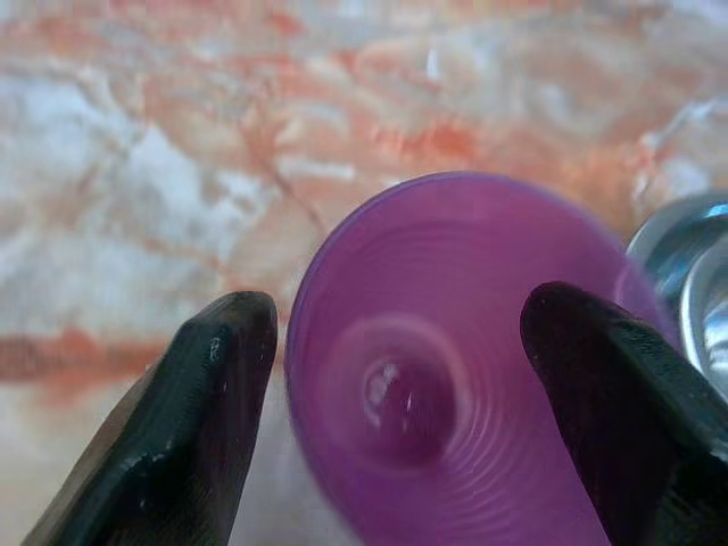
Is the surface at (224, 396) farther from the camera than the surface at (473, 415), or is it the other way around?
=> surface at (473, 415)
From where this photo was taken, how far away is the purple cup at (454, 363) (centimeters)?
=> 14.8
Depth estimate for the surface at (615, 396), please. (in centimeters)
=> 6.9
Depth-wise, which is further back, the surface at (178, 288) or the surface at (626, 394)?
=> surface at (178, 288)
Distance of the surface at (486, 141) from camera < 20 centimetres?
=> No
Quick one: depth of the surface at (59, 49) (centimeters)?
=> 23.3
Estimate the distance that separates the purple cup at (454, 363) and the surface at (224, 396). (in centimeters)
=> 9.6
